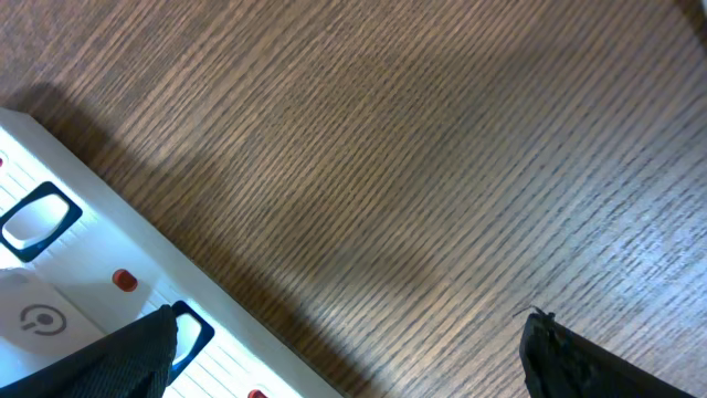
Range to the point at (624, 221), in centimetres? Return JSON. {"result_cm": 11.9}
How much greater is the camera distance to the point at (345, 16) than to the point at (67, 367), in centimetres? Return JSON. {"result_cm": 5.8}
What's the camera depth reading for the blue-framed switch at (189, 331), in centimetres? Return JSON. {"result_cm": 10.8}
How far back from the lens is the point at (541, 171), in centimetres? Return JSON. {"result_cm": 11.9}
